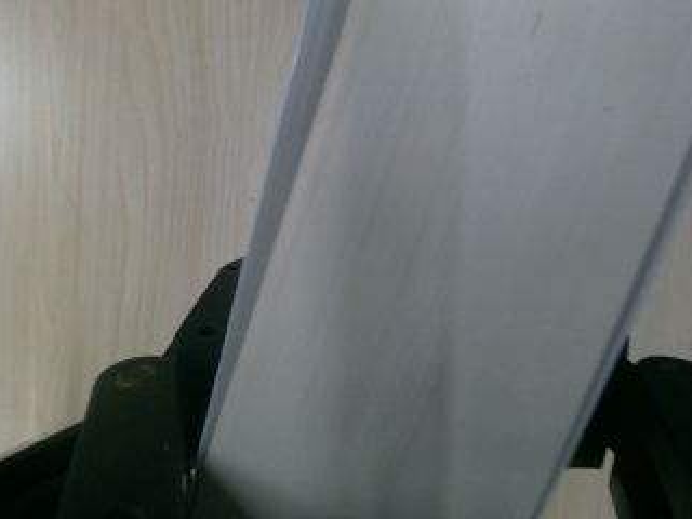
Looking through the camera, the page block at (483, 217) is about 6.2 cm away.
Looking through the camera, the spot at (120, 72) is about 31.0 cm away.
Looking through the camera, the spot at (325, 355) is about 6.7 cm away.
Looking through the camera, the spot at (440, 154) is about 6.1 cm away.
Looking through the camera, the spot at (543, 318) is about 6.3 cm away.
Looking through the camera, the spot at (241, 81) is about 29.8 cm away.
